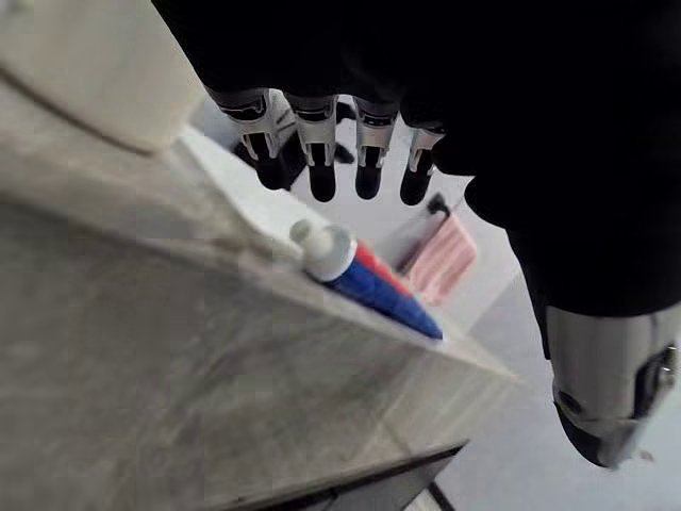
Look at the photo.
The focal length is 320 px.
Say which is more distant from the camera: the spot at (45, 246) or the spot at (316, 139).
Of the spot at (45, 246) and the spot at (316, 139), the camera is farther from the spot at (316, 139).
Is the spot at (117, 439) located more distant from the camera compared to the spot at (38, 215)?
yes
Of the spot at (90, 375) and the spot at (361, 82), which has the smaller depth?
Between the spot at (361, 82) and the spot at (90, 375), the nearer to the camera turns out to be the spot at (361, 82).
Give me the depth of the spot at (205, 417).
From the lens, the spot at (205, 417) is about 15.7 cm away.
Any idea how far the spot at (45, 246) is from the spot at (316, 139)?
Taking depth into account, the spot at (45, 246) and the spot at (316, 139) are 10.4 cm apart.
